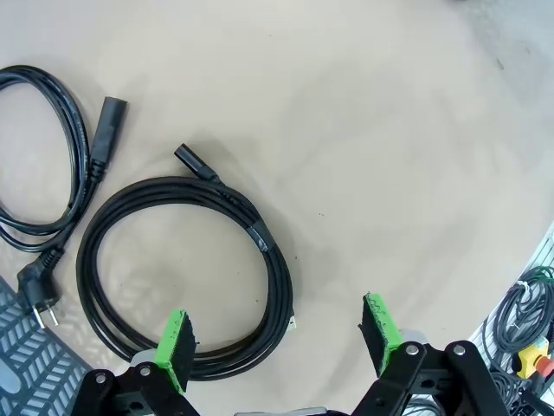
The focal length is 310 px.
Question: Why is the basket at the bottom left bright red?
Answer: The basket at the bottom left isn't red; it's a greyish blue.

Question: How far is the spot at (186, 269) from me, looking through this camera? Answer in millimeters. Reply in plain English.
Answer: Its depth is about 231 mm.

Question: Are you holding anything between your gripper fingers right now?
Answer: No, nothing is held.

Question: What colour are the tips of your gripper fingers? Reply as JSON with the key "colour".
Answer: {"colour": "green"}

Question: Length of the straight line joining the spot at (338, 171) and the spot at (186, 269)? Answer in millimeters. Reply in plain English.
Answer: It comes to 137 mm.

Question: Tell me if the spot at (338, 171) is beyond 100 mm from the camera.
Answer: Yep.

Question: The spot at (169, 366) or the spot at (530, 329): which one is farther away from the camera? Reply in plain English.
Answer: The spot at (530, 329), by depth.

